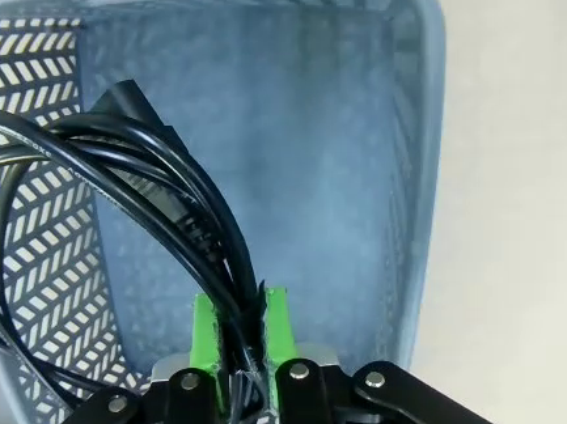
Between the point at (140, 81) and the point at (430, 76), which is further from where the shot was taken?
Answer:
The point at (140, 81)
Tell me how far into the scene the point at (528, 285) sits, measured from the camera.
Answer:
28.2 cm
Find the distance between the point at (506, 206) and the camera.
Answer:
26.7 cm
